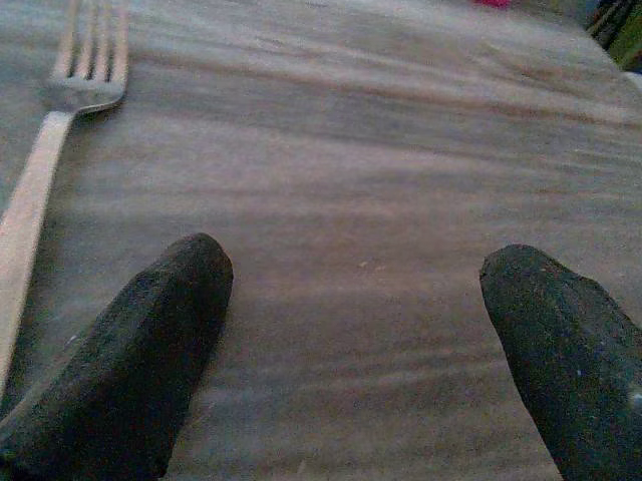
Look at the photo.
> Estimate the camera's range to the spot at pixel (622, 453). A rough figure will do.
About 6 centimetres
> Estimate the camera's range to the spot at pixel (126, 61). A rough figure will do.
About 15 centimetres
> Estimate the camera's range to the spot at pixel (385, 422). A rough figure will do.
About 9 centimetres
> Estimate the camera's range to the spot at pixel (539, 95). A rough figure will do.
About 22 centimetres
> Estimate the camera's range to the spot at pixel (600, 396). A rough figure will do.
About 6 centimetres
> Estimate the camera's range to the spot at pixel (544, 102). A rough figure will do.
About 21 centimetres
